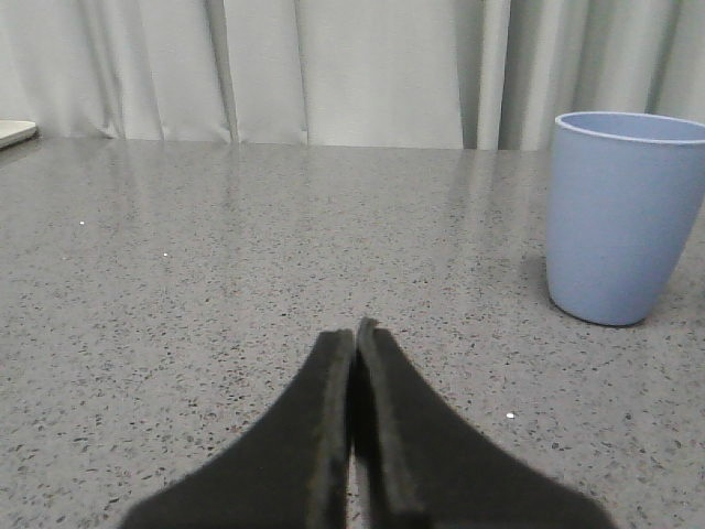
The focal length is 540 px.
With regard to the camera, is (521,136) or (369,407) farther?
(521,136)

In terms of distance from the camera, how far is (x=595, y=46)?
670 millimetres

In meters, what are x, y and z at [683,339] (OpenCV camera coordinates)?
(0.174, 0.053, 0.288)

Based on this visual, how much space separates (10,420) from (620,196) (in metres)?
0.286

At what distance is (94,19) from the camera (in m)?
0.643

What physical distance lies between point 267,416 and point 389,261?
0.291m

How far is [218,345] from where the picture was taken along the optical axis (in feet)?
0.897

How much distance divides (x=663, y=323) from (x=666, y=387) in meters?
0.063

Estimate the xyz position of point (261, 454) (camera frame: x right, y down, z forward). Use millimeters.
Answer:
(-12, 27, 69)

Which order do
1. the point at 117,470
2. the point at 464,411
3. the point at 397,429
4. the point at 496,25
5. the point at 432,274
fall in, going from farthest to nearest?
the point at 496,25 → the point at 432,274 → the point at 464,411 → the point at 117,470 → the point at 397,429

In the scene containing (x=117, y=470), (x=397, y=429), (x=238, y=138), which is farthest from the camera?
(x=238, y=138)

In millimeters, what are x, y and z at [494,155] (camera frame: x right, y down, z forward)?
(169, -101, 650)

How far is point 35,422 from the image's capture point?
0.727 ft

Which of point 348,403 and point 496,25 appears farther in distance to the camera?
point 496,25

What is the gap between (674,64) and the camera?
2.215 feet

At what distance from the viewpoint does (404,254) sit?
381mm

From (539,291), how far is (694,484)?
0.148 m

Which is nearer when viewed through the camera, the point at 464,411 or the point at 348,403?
the point at 348,403

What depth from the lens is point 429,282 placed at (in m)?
0.341

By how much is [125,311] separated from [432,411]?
261 millimetres

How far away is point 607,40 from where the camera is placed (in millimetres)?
658

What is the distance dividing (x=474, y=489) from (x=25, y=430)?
0.217 meters

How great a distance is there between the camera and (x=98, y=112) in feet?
2.223
